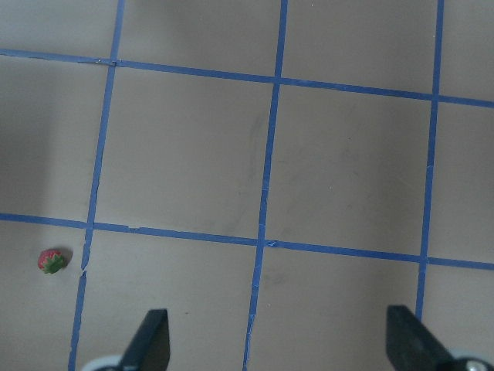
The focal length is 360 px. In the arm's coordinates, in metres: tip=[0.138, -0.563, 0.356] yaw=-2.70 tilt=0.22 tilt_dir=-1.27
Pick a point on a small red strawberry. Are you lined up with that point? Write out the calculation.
Small red strawberry: pixel (50, 262)
Spot straight below the gripper: (252, 255)
Offset right in the picture ≈ -0.271 m
Offset up in the picture ≈ -0.001 m
Picture right, in the arm's axes = (cos(yaw), sin(yaw)) = (cos(-2.70), sin(-2.70)) = (-0.904, -0.427)
Picture up, in the arm's axes = (-sin(yaw), cos(yaw)) = (0.427, -0.904)
Move = offset right × picture right + offset up × picture up = -0.271 × (-0.904, -0.427) + (-0.001) × (0.427, -0.904) = (0.245, 0.117) m
New position = tip + move = (0.138, -0.563) + (0.245, 0.117) = (0.383, -0.446) m
Length of the move = √(0.245² + 0.117²) = 0.272 m
Lined up (within 0.02 m)? 0.272 ≥ 0.02, so no
